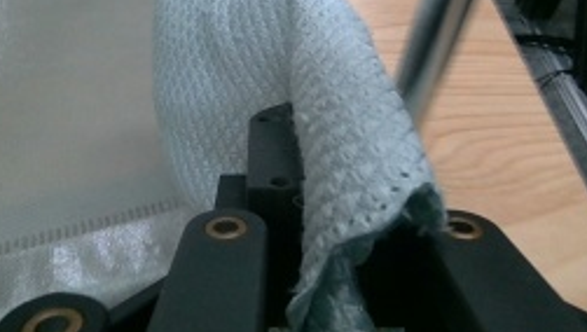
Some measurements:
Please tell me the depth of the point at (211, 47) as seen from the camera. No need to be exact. 11 centimetres
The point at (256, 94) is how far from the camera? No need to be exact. 11 centimetres
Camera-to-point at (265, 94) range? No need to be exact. 10 centimetres
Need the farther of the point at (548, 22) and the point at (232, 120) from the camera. the point at (548, 22)
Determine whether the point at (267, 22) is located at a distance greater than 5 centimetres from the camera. yes
